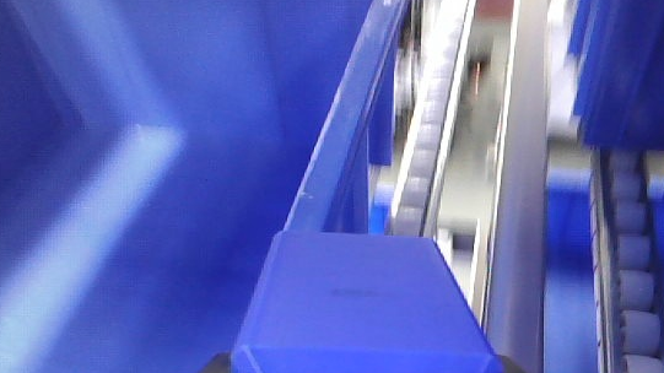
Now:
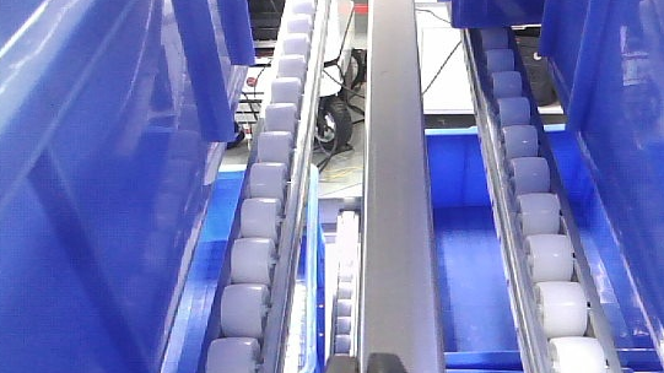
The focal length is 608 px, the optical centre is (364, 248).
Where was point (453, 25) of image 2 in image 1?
[585, 140]
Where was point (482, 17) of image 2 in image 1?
[617, 141]
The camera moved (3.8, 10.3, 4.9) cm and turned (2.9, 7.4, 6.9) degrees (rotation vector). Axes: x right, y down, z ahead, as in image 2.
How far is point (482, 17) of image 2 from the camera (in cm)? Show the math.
In image 1: (617, 141)
Lens distortion: small
Without the rotation = (617, 141) rotated by (-2.9, -7.4, -6.9) degrees = (516, 153)
Disparity in y = 153 - 17 = 136 px
Pixels from centre = 153 - 248 = -95 px
Depth = (focal length * move down - pixels from centre * move ahead) / disparity = (608 * 10.3 - (-95) * 4.9) / 136 = (6262.4 - (-465.5)) / 136 = 6727.9 / 136 = 49.5 cm
